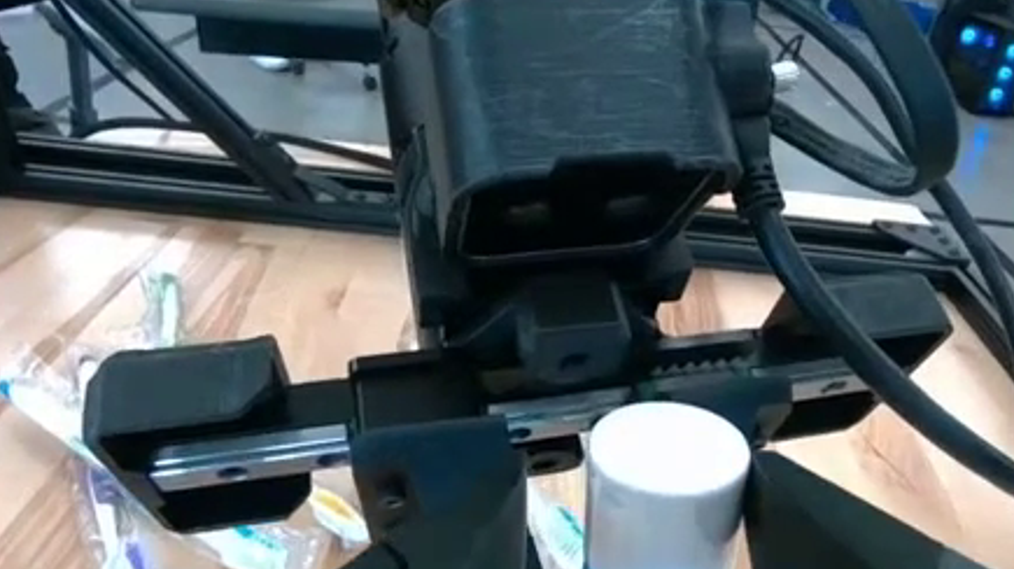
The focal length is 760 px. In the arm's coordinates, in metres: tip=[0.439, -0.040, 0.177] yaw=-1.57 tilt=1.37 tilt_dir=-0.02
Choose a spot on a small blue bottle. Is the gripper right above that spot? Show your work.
Small blue bottle: pixel (670, 453)
Spot straight below the gripper: (638, 478)
Gap right in the picture: about 0.003 m
Gap up in the picture: about -0.002 m
Picture right, in the arm's axes = (cos(yaw), sin(yaw)) = (cos(-1.57), sin(-1.57)) = (0.001, -1.000)
Picture up, in the arm's axes = (-sin(yaw), cos(yaw)) = (1.000, 0.001)
Move = gap right * picture right + gap up * picture up = 0.003 * (0.001, -1.000) + (-0.002) * (1.000, 0.001) = (-0.002, -0.003) m
Goal = tip + move = (0.439, -0.040) + (-0.002, -0.003) = (0.437, -0.043) m
Length of the move = sqrt((-0.002)^2 + (-0.003)^2) = 0.004 m
Lined up (within 0.02 m)? 0.004 < 0.02, so yes
